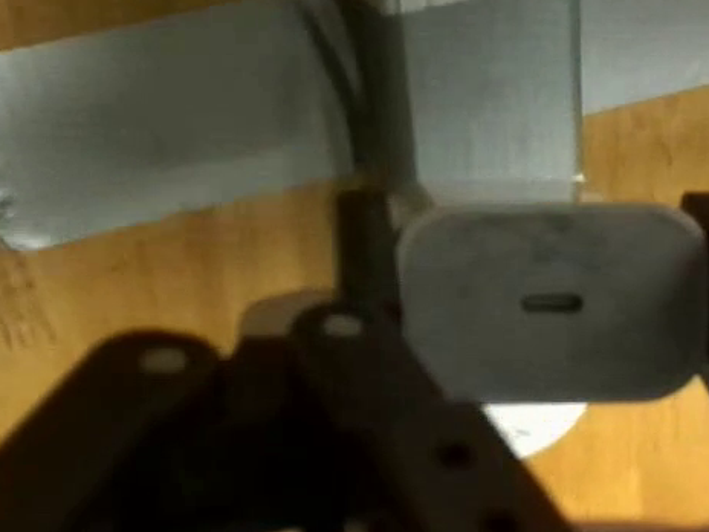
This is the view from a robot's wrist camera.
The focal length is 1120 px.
Q: What's the length of the vector from the spot at (657,61) to the spot at (440,499)?
(A) 30.7 cm
(B) 21.1 cm
(C) 44.7 cm
A: B
Q: The spot at (656,323): more than 10 cm from the lens or not?
(A) Yes
(B) No
A: A
Q: Guess how far the spot at (338,182) is from the lens.
(A) 6.1 cm
(B) 16.6 cm
(C) 10.1 cm
(D) 27.2 cm
A: D
